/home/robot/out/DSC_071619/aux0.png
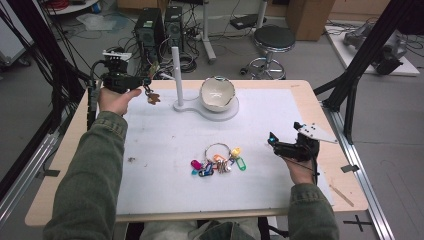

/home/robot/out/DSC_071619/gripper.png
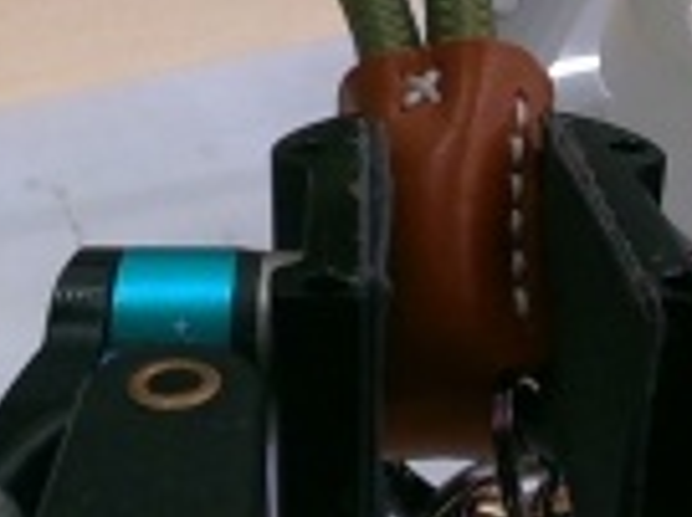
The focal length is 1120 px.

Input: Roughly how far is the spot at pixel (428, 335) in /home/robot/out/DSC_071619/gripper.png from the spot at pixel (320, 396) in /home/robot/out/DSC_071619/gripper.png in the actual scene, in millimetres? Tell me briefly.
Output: Roughly 19 mm.
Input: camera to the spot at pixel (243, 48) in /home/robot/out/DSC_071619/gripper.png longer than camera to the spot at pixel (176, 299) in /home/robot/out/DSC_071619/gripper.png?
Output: Yes
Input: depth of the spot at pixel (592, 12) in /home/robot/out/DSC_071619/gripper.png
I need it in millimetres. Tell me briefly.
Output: I'd say 399 mm.
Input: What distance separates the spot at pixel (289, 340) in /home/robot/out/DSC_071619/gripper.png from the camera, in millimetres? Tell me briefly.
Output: I'd estimate 76 mm.
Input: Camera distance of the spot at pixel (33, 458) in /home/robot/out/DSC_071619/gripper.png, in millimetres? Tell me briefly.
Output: Roughly 73 mm from the viewpoint.
